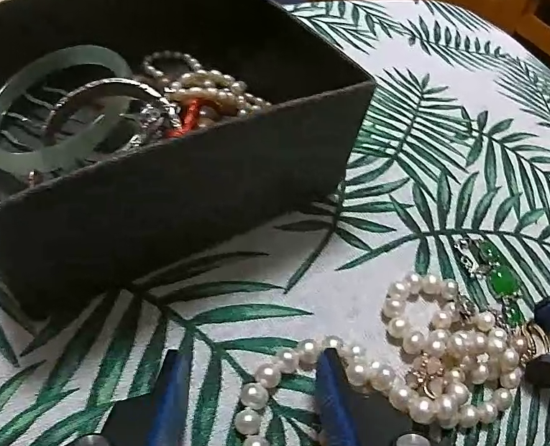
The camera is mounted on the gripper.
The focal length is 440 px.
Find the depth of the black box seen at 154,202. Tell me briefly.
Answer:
I'd say 11.8 cm.
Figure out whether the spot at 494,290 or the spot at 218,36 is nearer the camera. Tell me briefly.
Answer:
The spot at 494,290 is in front.
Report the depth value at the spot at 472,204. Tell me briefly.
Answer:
It's about 19.5 cm away.
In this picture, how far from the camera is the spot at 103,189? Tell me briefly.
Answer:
Depth: 10.2 cm.
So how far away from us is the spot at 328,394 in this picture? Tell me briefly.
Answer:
10.0 cm, roughly.
